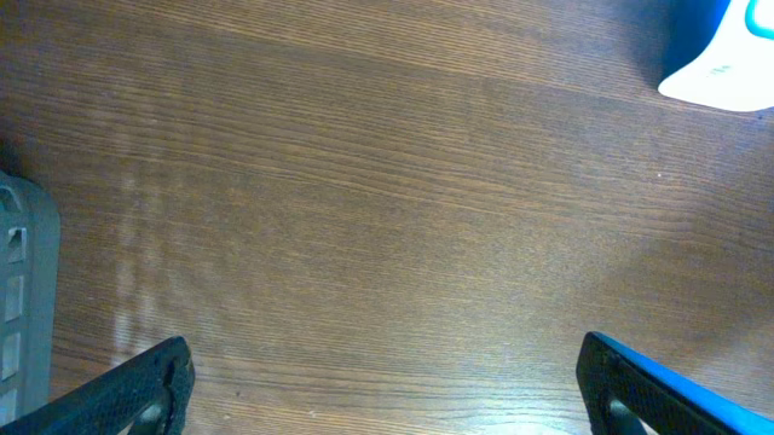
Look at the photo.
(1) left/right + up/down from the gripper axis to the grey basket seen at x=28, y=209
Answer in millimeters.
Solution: Go 243 mm left and 38 mm down.
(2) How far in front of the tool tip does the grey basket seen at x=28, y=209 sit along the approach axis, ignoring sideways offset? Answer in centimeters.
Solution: Approx. 16.7 cm.
